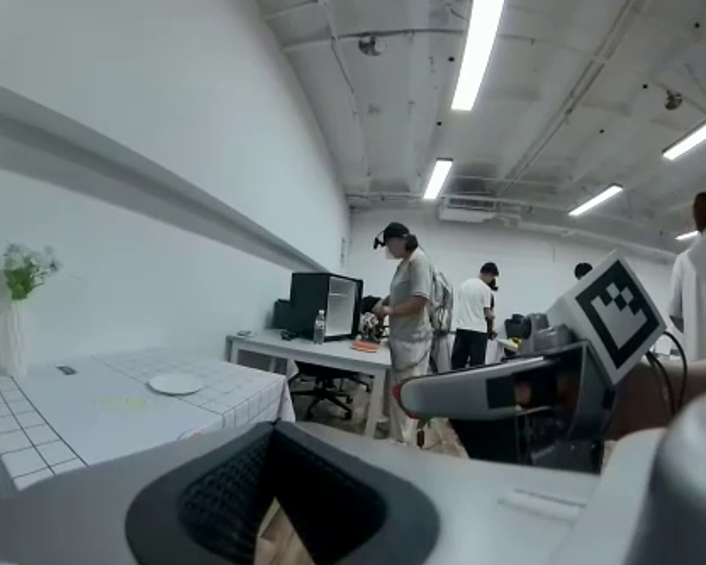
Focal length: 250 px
What depth would a depth sensor at the camera report for the monitor @ <321, 302>? Give it in feet. Answer in JSON.
=> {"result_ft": 5.4}
How far away does pixel <148, 170> sit from the point where this was shot? Give it in feet. Answer in JSON.
=> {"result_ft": 2.3}
Tell me how far into the scene pixel <397, 489> sits, measured from the camera. Give it in feet. Answer in JSON.
=> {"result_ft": 0.2}
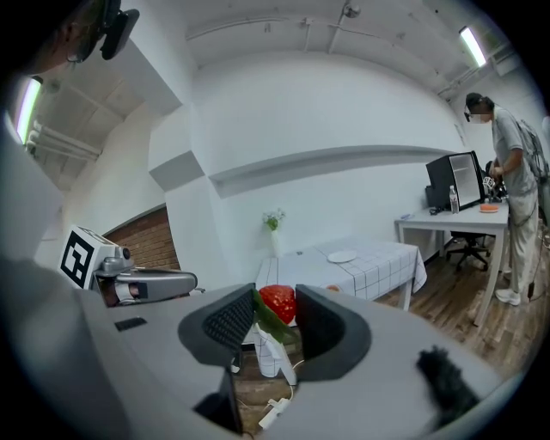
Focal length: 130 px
What depth would a depth sensor at the camera report for the red strawberry @ <278, 302>? Give it in feet. Answer in JSON.
=> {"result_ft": 0.3}
How far away does pixel <270, 272> sit from the point where this was shot? Give it in feet. Answer in JSON.
=> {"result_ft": 2.2}
Tell me how far into the scene pixel <199, 240> sits, measured from the camera. Give it in feet. Answer in JSON.
=> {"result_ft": 2.7}
